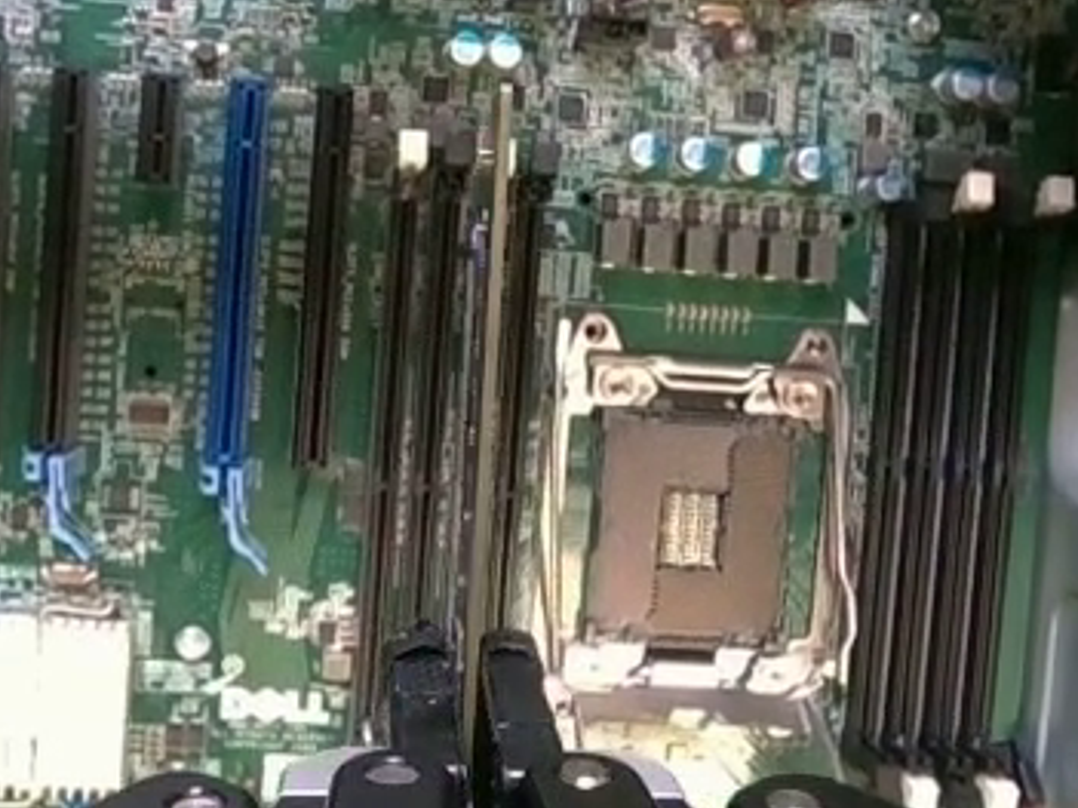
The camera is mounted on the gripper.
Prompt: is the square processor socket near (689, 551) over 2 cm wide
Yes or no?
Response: yes

